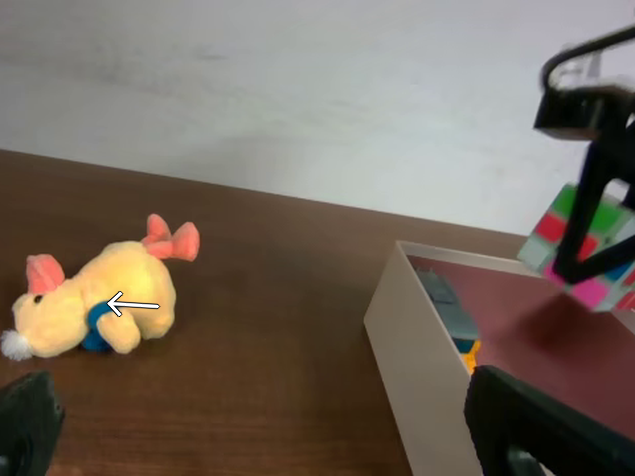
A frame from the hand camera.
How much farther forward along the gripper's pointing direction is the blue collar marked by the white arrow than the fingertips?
About 177 millimeters.
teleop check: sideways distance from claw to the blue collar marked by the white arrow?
Left 110 millimeters.
